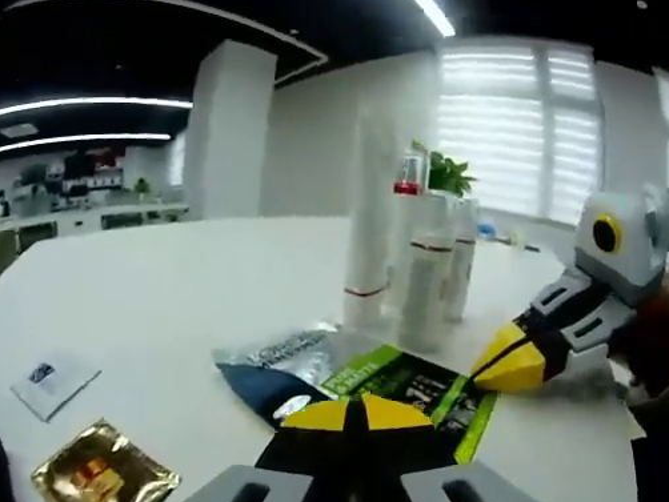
Question: I'm checking: the dark blue sachet at [275, 385] further than 9 centimetres from the camera? Reply YES or NO.
Answer: YES.

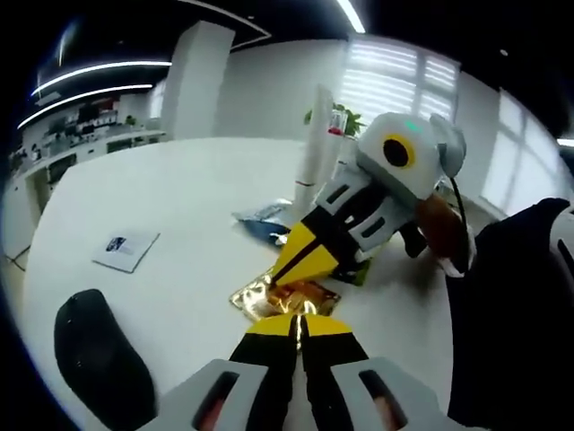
Question: I'm checking: the spot at [384, 126] further than 30 centimetres from the camera? Reply YES or NO.
Answer: NO.

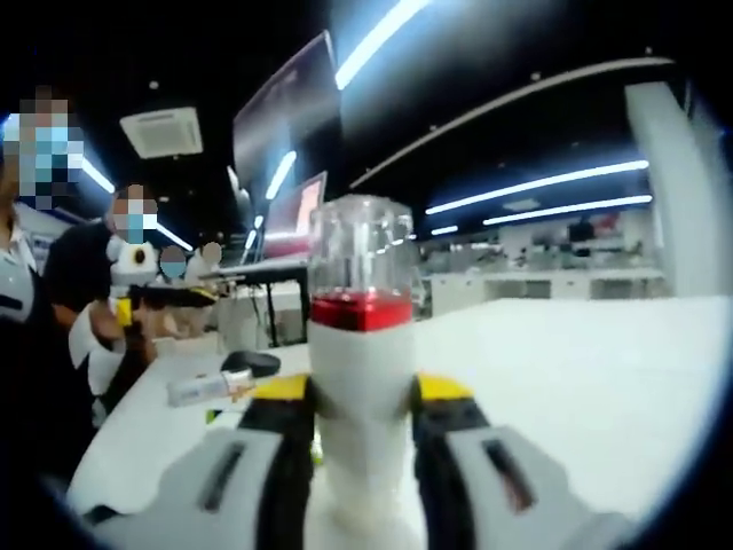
Question: I'm checking: the white pump bottle at [361, 377] further than 21 centimetres from the camera? Reply YES or NO.
Answer: NO.

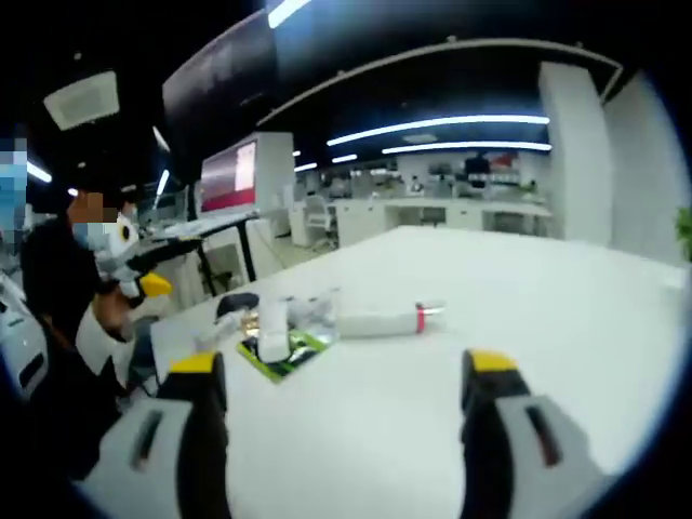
Question: I'm checking: the spot at [368, 125] further than 200 centimetres from the camera? Reply YES or NO.
Answer: YES.

